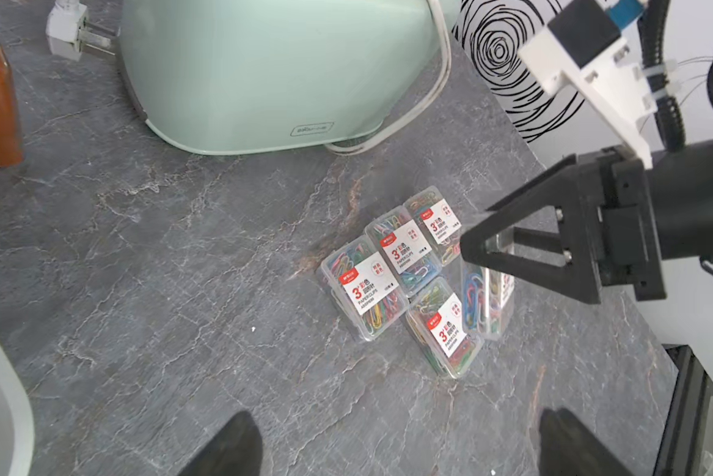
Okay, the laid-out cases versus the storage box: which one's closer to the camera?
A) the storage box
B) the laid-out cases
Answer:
A) the storage box
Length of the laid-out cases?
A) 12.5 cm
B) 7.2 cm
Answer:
B) 7.2 cm
